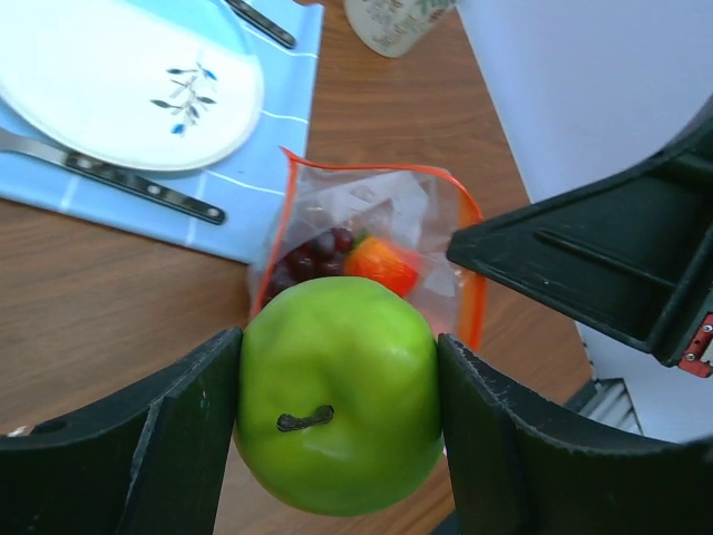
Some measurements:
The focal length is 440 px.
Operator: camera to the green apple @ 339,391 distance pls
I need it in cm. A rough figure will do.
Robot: About 12cm from the camera.
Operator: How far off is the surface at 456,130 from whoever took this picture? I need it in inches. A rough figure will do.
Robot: Looks like 23in.
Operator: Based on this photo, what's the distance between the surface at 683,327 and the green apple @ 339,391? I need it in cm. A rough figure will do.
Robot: It comes to 11cm.
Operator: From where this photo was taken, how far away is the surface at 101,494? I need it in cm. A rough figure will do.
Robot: It's 6cm away.
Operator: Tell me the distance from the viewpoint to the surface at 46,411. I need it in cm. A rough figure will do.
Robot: About 26cm from the camera.
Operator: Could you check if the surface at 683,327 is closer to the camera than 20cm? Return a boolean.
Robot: True
